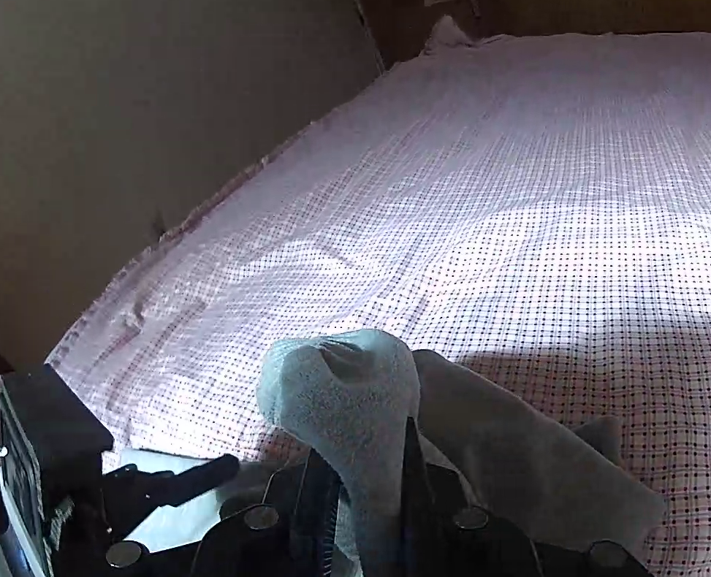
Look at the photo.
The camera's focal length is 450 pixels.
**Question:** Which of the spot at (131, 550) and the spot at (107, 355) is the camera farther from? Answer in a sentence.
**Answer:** The spot at (107, 355) is further.

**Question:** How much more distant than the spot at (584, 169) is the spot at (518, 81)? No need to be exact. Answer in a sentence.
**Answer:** The spot at (518, 81) sits 0.38 meters further back.

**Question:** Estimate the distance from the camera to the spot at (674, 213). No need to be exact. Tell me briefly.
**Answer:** Roughly 0.32 meters.

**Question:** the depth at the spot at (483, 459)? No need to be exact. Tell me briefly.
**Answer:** About 0.19 meters.

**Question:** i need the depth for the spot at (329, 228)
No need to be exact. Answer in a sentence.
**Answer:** It's about 0.50 meters away.

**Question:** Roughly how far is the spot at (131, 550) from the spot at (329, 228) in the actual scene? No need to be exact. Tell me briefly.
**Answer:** About 0.45 meters, straight-line.

